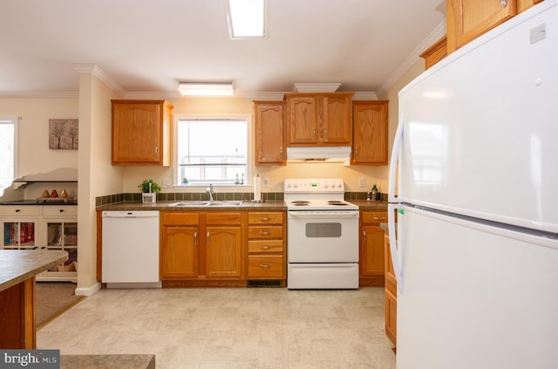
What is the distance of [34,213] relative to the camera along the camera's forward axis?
11.3ft

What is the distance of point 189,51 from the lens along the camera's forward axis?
274 centimetres

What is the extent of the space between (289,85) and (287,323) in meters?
2.70

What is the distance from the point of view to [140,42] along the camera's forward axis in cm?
256

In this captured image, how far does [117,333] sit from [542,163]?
280 cm

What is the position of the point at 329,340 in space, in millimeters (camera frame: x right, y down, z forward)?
(385, 1198, 2188)

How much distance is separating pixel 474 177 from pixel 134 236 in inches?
130

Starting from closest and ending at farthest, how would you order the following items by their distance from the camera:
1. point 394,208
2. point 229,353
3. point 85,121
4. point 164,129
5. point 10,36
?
point 394,208 → point 229,353 → point 10,36 → point 85,121 → point 164,129

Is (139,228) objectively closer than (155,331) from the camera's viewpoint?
No

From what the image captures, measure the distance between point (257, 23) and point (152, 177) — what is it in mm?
2925

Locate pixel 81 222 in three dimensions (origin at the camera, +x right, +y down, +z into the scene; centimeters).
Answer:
(-213, 41, 308)

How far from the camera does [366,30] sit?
2.36 metres

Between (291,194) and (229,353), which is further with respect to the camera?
(291,194)

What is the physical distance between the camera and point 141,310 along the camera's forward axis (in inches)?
106

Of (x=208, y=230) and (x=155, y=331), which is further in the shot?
(x=208, y=230)

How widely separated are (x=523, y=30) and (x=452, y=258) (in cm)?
62

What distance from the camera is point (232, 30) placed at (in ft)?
5.45

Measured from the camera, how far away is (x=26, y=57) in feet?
9.42

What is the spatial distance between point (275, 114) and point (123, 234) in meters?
2.26

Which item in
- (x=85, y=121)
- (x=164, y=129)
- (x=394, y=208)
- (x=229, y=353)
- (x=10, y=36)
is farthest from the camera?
(x=164, y=129)

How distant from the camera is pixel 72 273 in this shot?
347 cm

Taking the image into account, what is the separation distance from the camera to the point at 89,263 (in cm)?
308

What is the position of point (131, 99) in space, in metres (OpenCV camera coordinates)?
(-1.98, -1.15, 3.82)
